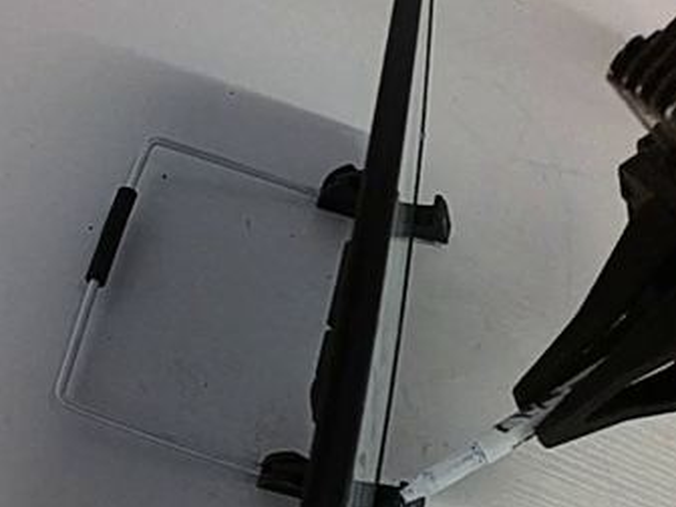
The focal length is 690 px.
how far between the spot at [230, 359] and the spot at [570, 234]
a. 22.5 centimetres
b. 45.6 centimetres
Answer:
a.
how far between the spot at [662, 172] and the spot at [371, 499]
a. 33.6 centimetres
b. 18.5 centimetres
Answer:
b.
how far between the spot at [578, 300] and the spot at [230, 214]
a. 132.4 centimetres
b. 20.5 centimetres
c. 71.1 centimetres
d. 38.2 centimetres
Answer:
b.
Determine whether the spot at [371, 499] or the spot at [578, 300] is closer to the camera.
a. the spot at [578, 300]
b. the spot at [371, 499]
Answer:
b.
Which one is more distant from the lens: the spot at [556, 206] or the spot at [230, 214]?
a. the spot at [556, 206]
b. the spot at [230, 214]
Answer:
a.
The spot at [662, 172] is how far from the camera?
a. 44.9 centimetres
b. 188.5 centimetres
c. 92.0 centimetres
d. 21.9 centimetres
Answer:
d.
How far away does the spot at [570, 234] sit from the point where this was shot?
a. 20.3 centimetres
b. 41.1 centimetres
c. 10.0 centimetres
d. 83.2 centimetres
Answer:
b.
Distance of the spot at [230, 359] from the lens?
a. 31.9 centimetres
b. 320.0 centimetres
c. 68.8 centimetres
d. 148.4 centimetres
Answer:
a.
